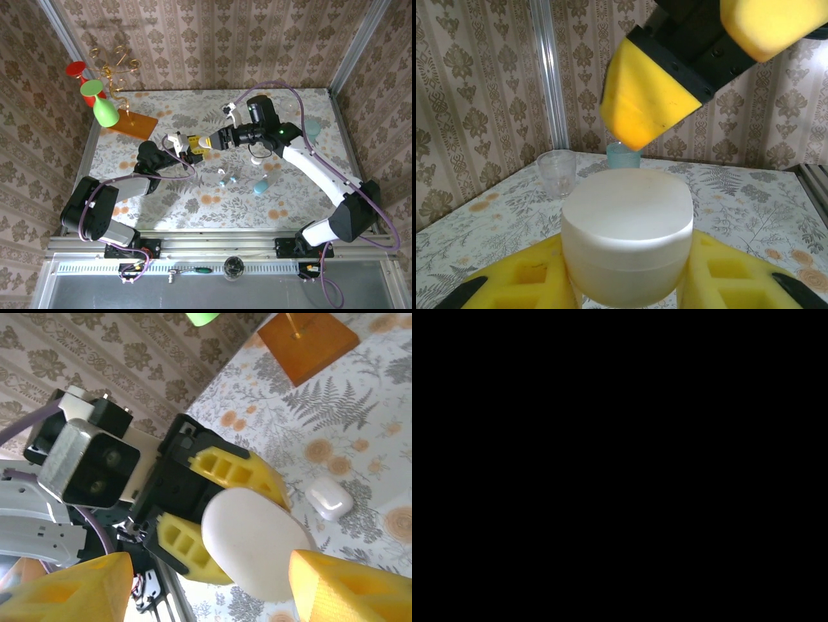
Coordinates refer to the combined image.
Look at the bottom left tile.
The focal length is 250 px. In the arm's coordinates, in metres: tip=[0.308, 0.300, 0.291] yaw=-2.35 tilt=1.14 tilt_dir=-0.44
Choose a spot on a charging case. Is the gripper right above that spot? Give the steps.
Charging case: at (329, 500)
Spot straight below the gripper: (248, 574)
Error right in the picture ≈ 0.009 m
Error up in the picture ≈ 0.121 m
Picture right, in the arm's axes = (cos(yaw), sin(yaw)) = (cos(-2.35), sin(-2.35)) = (-0.703, -0.711)
Picture up, in the arm's axes = (-sin(yaw), cos(yaw)) = (0.711, -0.703)
Move = error right × picture right + error up × picture up = 0.009 × (-0.703, -0.711) + 0.121 × (0.711, -0.703) = (0.080, -0.091) m
New position = tip + move = (0.308, 0.300) + (0.080, -0.091) = (0.388, 0.209) m
Distance to move = √(0.080² + (-0.091)²) = 0.121 m
Lined up (within 0.02 m)? 0.121 ≥ 0.02, so no
